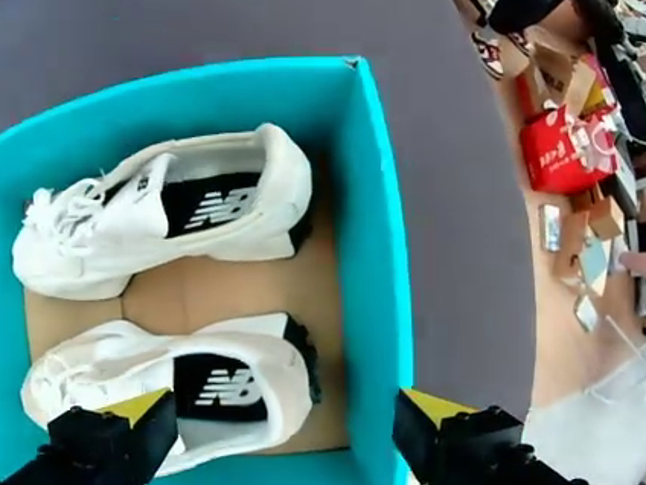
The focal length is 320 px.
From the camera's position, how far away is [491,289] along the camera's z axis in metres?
0.317

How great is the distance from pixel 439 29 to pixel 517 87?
1.330m

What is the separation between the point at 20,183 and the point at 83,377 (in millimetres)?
215

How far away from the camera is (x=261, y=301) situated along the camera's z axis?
27.8 centimetres

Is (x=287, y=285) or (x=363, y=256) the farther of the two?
(x=287, y=285)

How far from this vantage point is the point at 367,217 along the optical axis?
0.196 m

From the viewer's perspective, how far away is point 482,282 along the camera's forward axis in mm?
316

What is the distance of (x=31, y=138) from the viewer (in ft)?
0.507

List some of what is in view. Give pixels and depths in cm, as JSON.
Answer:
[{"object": "shoebox", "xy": [374, 281], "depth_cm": 18.9}]

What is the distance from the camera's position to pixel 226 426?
7.88 inches

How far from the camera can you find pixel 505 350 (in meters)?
0.311

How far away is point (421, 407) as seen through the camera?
0.275 feet

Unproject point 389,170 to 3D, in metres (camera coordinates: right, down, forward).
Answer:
(0.035, -0.038, 0.164)

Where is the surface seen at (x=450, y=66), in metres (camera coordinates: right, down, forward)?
(0.168, -0.227, 0.348)

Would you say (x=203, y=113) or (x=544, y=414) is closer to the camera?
(x=203, y=113)

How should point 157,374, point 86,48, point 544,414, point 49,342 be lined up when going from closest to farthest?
point 157,374 → point 49,342 → point 86,48 → point 544,414

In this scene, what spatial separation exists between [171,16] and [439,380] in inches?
21.32

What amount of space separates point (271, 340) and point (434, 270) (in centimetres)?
18.0
